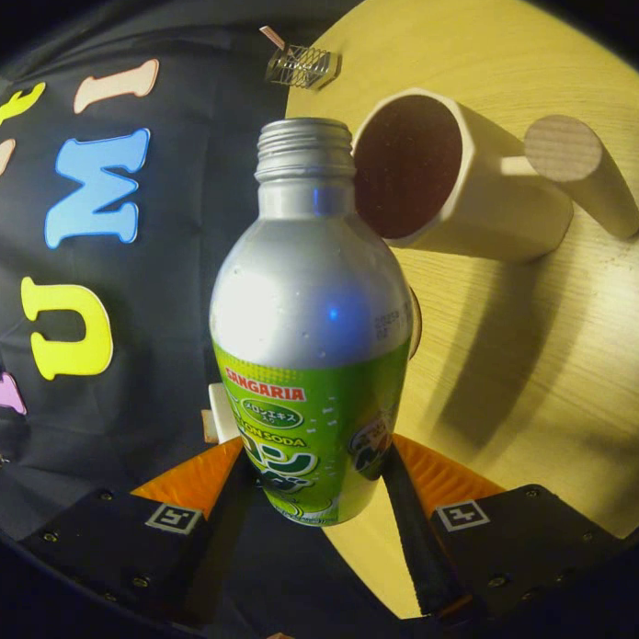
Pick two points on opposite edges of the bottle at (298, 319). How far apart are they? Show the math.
True size ~ 5.8 cm
Edges: (211, 308), (410, 334)
Size in the image = sqrt((410 - 211)**2 + (334 - 308)**2) = 201 px
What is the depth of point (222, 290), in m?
0.080
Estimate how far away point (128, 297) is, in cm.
62.4
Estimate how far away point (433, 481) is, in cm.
9.3
